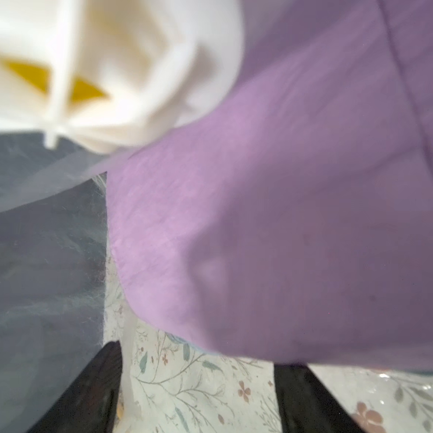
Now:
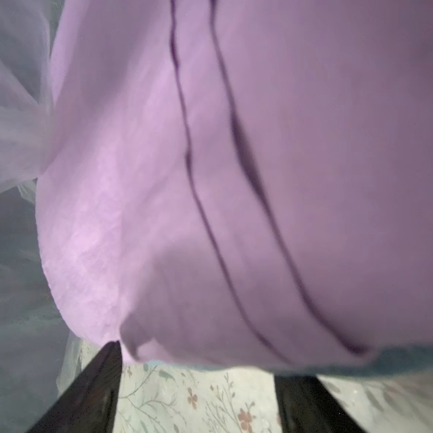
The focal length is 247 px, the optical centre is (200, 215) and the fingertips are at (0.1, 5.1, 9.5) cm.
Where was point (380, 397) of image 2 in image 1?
out of view
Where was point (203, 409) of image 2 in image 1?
[257, 403]
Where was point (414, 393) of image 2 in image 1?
out of view
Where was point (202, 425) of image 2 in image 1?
[255, 418]
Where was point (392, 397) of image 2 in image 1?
out of view
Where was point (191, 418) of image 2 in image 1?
[241, 410]
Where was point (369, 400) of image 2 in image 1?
out of view
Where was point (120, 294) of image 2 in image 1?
[224, 281]
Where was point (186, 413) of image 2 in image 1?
[235, 405]
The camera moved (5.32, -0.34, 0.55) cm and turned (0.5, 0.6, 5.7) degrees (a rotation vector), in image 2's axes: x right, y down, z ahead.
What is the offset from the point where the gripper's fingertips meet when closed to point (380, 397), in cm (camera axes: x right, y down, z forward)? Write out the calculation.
Same point in image 1: out of view, so can't triangulate
Estimated depth ≈ 10.0 cm
Right of the camera ≈ 7.3 cm
Down from the camera ≈ 6.9 cm
From the fingertips = (right, down, depth) - fingertips = (7.3, 6.9, 10.0) - (0.1, 5.1, 9.5) = (7.2, 1.8, 0.5) cm
Between the fingers? no
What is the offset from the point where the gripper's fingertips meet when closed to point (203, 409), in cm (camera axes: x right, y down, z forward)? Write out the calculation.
Same point in image 1: (257, 403)
Lens distortion: small
Corrected for the turn = (257, 403) rotated by (-0.5, -0.6, -5.7) degrees = (273, 399)
Disparity in x = 273 - 203 = 70 px
Pixels from centre = 273 - 200 = 73 px
Depth = (focal length · move right - pixels from centre · move ahead) / disparity = (247 · 5.32 - 73 · 0.55) / 70 = (1314.04 - 40.15) / 70 = 1273.89 / 70 = 18.2 cm
Right of the camera ≈ 0.2 cm
Down from the camera ≈ 13.3 cm
From the fingertips = (right, down, depth) - fingertips = (0.2, 13.3, 18.2) - (0.1, 5.1, 9.5) = (0.1, 8.2, 8.7) cm
Between the fingers? no
